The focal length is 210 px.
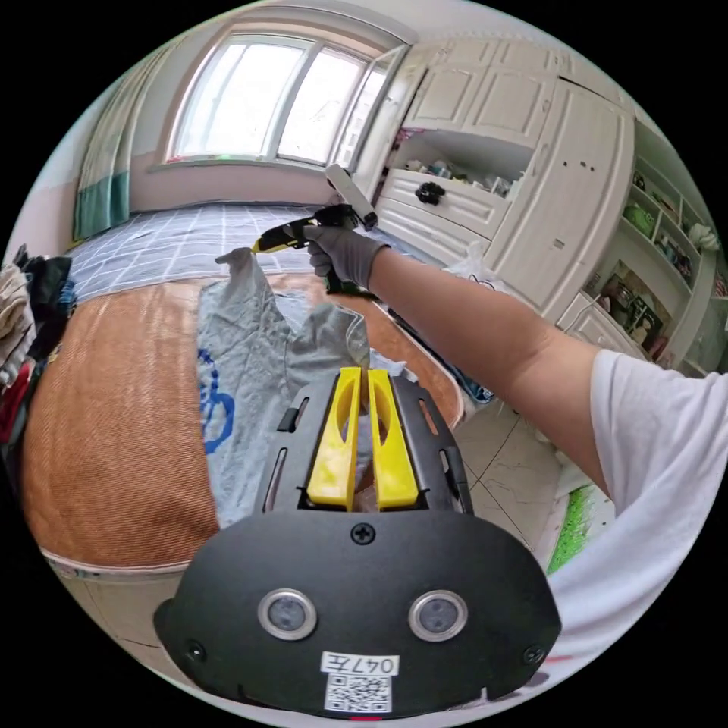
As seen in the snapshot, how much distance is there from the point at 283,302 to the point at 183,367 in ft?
1.681

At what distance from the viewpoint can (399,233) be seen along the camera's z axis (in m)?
2.303

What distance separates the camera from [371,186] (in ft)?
7.456

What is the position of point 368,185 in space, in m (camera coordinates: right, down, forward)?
(0.035, -2.580, 2.307)

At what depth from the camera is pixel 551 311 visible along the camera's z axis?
4.341 ft

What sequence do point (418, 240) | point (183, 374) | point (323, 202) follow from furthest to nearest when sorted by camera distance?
point (323, 202), point (418, 240), point (183, 374)

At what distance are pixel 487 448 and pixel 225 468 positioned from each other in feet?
7.222

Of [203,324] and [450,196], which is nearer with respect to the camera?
[203,324]

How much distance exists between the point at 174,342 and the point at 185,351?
0.078 m

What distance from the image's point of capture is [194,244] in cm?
106.9

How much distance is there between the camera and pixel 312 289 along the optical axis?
103.7cm

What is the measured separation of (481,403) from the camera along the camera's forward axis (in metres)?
0.836

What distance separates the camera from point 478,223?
5.038 ft

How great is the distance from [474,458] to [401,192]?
3.050 meters

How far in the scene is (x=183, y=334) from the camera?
582mm

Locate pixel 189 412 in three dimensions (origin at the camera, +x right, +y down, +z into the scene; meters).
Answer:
(-0.450, 0.106, 0.428)

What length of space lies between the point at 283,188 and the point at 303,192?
1.215 ft

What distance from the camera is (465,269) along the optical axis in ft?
5.387

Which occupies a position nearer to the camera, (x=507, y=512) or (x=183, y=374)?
(x=183, y=374)

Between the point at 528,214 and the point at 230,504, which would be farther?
the point at 528,214

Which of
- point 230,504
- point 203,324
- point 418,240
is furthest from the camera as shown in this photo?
point 418,240

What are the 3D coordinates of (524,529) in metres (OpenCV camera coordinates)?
(1.479, 1.474, 1.317)

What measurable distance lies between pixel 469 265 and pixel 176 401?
211.1 centimetres
